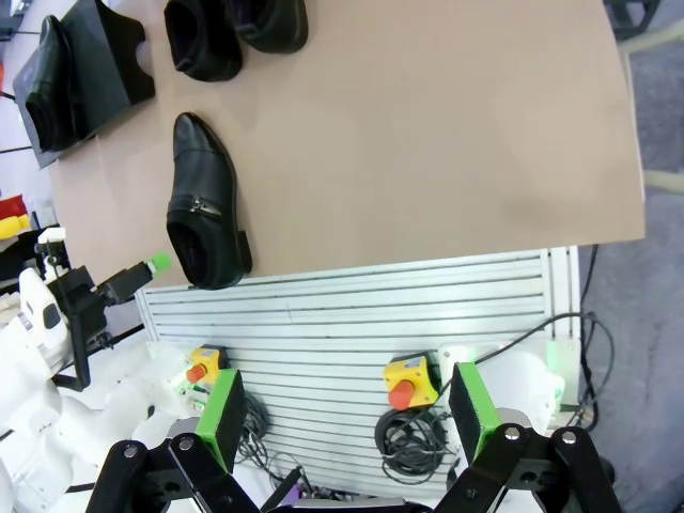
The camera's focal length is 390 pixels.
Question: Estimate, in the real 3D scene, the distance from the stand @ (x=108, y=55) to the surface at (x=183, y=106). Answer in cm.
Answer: Close to 16.9 centimeters.

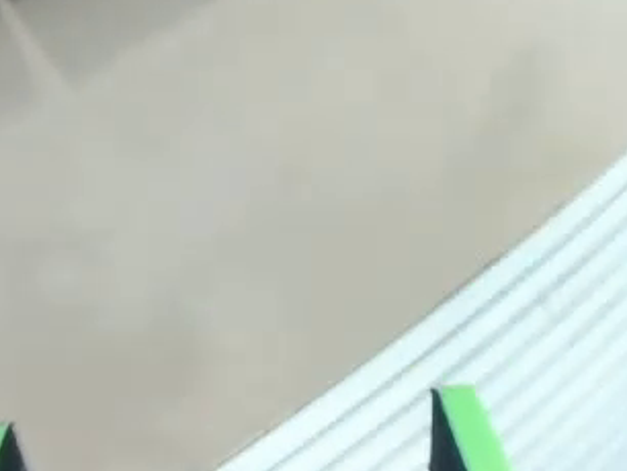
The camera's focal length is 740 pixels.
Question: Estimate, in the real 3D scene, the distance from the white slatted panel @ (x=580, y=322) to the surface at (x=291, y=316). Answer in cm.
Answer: Close to 37.8 centimeters.

